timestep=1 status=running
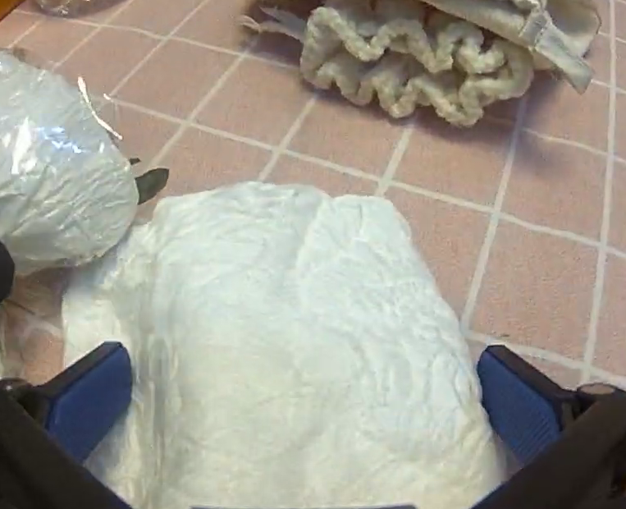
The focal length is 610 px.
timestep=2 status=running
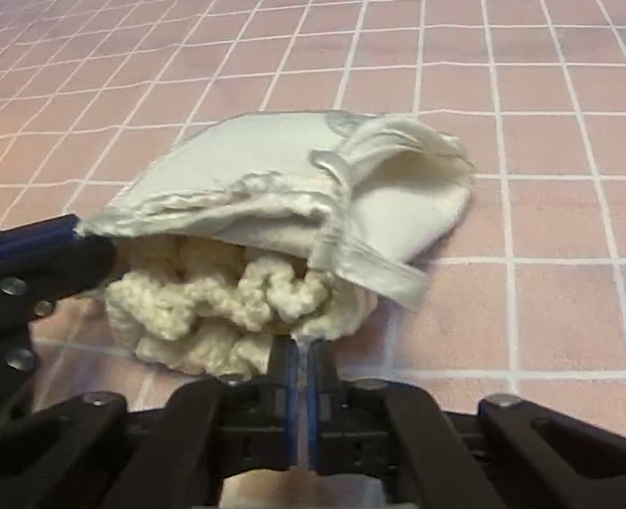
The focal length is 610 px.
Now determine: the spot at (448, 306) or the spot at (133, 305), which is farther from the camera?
The spot at (448, 306).
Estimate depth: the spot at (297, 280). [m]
0.151 m.
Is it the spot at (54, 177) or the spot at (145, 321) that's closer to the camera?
The spot at (145, 321).
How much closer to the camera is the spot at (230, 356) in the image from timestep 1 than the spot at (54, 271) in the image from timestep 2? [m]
0.038 m.
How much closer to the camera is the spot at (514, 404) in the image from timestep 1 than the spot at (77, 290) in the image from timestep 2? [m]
0.052 m.
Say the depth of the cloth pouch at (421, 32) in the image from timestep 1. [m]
0.205 m.
